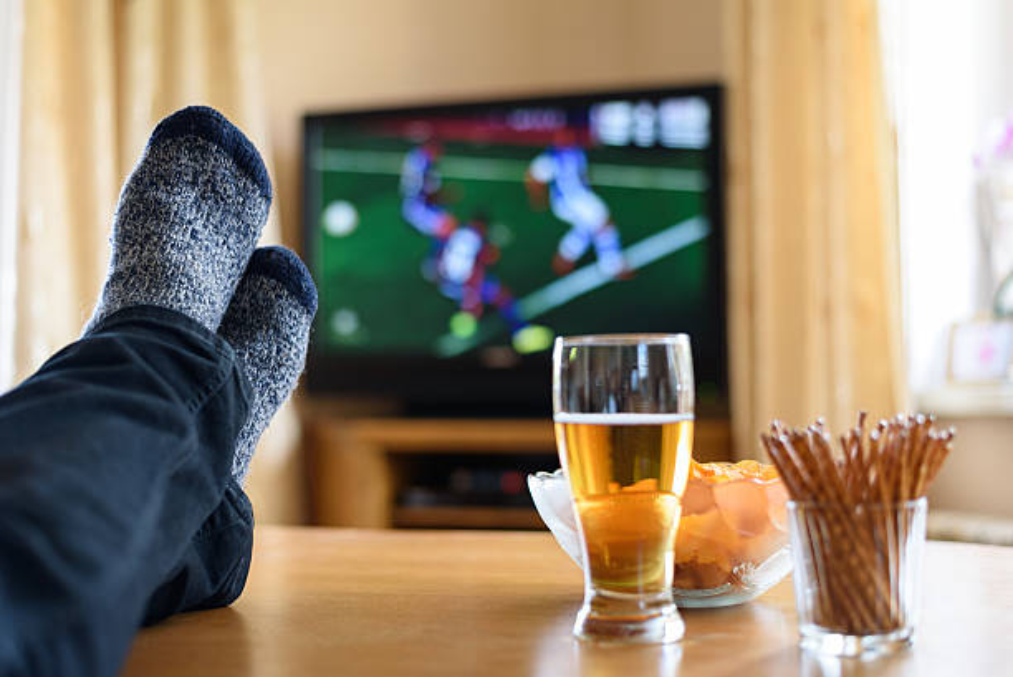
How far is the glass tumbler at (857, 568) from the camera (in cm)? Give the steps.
Opposite edges: (859, 504), (859, 656)
True span: about 6.9 cm
Span in the image = 656 - 504 = 152 px
Focal length: about 1120 px
Depth = focal length * true span / span in the image = 1120 * 6.9 / 152 = 50.8 cm
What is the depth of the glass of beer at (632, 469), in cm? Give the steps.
Opposite edges: (622, 334), (622, 641)
True span: about 14.8 cm
Span in the image = 641 - 334 = 307 px
Depth = focal length * true span / span in the image = 1120 * 14.8 / 307 = 54.0 cm
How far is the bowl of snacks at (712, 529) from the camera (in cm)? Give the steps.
Opposite edges: (535, 509), (787, 498)
True span: about 14.0 cm
Span in the image = sqrt((787 - 535)^2 + (509 - 498)^2) = 252 px
Depth = focal length * true span / span in the image = 1120 * 14.0 / 252 = 62.2 cm
